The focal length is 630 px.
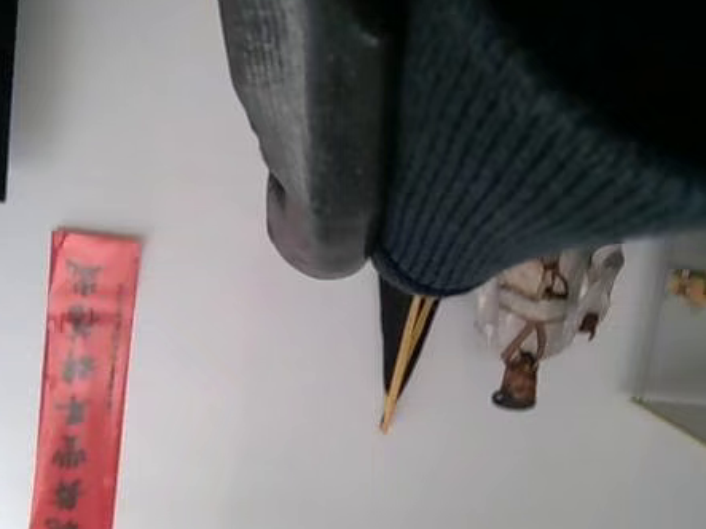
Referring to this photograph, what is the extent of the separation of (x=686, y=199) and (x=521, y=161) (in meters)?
0.018

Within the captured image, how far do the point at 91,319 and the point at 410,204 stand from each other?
4.279ft

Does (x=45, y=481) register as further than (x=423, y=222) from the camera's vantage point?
Yes

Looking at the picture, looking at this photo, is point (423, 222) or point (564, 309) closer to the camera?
point (423, 222)

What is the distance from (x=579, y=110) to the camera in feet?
0.211

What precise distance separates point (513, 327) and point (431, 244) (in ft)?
3.862

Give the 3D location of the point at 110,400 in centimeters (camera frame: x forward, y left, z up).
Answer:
(128.7, 49.1, -27.7)

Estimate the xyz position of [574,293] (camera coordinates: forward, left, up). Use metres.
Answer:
(1.183, -0.416, -0.055)

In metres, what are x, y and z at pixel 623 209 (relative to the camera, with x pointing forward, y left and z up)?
(0.071, -0.031, 0.006)

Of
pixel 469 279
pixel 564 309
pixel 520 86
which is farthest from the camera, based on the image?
pixel 564 309

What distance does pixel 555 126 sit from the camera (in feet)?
0.218

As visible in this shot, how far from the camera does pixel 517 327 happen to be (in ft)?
3.985

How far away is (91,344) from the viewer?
4.168 feet

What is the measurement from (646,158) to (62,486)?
1.460m

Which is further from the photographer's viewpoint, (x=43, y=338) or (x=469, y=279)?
(x=43, y=338)

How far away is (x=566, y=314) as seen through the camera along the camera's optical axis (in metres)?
1.195

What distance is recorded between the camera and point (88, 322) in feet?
4.149

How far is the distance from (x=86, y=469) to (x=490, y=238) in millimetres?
1411

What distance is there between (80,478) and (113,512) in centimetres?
10.1

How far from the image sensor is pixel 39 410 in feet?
4.167

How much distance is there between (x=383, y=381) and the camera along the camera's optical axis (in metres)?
1.364

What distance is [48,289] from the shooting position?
1246 mm

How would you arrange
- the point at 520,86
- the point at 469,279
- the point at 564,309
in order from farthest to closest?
the point at 564,309, the point at 469,279, the point at 520,86
